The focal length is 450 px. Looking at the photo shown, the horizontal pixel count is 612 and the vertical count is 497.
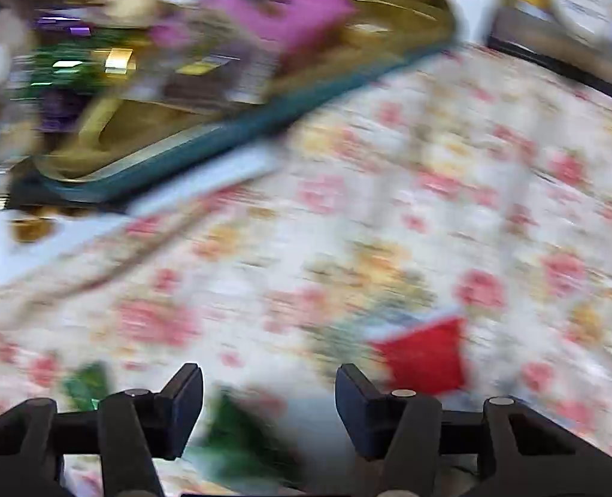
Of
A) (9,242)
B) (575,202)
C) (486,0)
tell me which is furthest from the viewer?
(486,0)

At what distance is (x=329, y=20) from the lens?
25.8cm

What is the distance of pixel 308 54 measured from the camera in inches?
10.45

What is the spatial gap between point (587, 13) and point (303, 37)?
0.614ft

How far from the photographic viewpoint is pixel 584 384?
0.198 metres

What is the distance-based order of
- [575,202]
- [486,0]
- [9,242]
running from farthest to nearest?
[486,0], [9,242], [575,202]

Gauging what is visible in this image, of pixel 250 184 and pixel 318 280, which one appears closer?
pixel 318 280

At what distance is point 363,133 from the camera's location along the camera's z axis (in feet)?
0.846

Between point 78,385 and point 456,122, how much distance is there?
287mm

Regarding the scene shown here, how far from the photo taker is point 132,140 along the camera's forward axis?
243 mm

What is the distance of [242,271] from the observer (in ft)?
0.848

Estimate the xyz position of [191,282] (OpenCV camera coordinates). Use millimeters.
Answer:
(-69, 21, 262)

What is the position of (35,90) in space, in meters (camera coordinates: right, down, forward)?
(-0.179, -0.110, 0.247)

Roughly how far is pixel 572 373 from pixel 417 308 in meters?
0.096

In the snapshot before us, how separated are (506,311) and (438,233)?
0.058 m

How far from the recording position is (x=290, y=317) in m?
0.243

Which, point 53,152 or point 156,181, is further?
point 156,181

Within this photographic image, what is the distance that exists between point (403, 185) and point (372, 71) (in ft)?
0.241

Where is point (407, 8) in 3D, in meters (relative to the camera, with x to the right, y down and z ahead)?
(0.072, -0.164, 0.269)

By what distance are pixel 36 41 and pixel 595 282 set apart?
429 mm

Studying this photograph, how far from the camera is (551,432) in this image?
0.237 ft

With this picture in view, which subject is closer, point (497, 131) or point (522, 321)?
point (522, 321)

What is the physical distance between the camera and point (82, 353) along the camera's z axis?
0.256m
